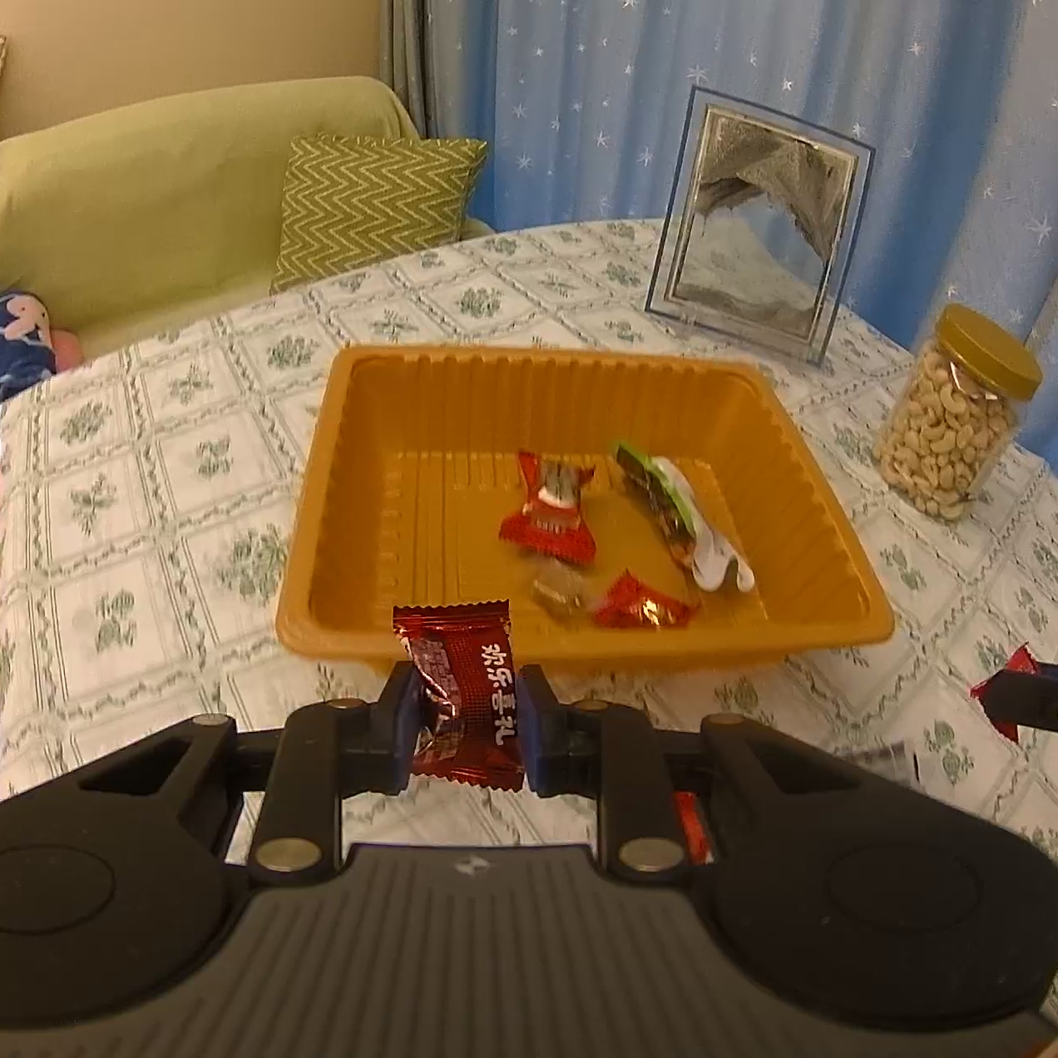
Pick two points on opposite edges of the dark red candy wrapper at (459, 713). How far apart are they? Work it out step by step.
Actual size ≈ 4.6 cm
Edge pixels: (450, 605), (466, 784)
Size in the image = √((466 - 450)² + (784 - 605)²) = 180 px
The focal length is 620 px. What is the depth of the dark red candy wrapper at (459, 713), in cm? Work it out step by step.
Depth = focal length · actual size / size in the image = 620 · 4.6 / 180 = 15.8 cm
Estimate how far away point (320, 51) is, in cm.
118.3
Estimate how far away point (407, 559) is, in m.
0.330
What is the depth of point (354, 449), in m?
0.324
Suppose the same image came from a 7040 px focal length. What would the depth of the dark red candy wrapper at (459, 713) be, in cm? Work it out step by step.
Depth = focal length · actual size / size in the image = 7040 · 4.6 / 180 = 179.9 cm
